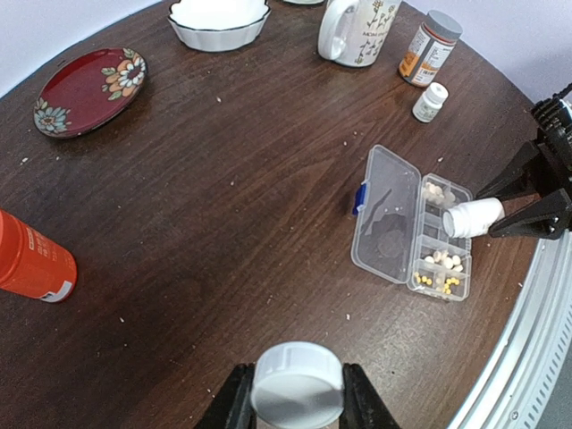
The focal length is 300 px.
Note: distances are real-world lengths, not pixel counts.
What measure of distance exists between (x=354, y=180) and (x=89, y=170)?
280mm

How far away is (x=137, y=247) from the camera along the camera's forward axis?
24.4 centimetres

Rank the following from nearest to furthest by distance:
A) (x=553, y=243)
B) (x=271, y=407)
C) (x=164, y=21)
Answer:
(x=271, y=407) → (x=553, y=243) → (x=164, y=21)

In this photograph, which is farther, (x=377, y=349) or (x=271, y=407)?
(x=377, y=349)

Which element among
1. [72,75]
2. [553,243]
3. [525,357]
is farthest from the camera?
[553,243]

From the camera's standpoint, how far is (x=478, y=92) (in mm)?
415

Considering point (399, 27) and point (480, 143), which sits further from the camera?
point (399, 27)

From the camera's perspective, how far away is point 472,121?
0.378m

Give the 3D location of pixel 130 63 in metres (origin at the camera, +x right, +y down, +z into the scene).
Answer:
(-0.210, -0.205, 0.312)

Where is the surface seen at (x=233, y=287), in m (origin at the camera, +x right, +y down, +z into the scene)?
(-0.051, 0.054, 0.246)

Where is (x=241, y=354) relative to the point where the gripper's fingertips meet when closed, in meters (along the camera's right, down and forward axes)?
(-0.043, 0.053, 0.133)

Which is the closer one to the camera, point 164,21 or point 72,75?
point 72,75

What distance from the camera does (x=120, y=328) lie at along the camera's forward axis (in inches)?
8.51

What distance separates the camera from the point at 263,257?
259 mm

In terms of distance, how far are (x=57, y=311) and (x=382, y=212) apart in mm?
325

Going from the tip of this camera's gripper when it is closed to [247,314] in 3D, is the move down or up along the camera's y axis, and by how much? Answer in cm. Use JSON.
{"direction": "down", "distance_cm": 2.2}

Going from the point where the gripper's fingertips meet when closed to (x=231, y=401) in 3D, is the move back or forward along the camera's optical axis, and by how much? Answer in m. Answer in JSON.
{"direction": "back", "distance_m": 0.025}

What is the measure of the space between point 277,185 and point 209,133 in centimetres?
9.4

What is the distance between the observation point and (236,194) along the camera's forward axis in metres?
0.278

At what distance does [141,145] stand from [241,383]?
0.926 ft

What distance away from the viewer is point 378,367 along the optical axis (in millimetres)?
236

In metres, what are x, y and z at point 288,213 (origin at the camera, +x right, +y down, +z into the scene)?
(-0.005, -0.009, 0.278)

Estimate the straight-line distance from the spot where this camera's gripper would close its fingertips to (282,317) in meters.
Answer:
0.152

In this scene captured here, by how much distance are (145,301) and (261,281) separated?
0.336ft

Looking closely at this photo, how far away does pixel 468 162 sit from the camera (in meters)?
0.343

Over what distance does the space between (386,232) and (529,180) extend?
15.7 centimetres

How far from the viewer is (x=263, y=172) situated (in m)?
0.291
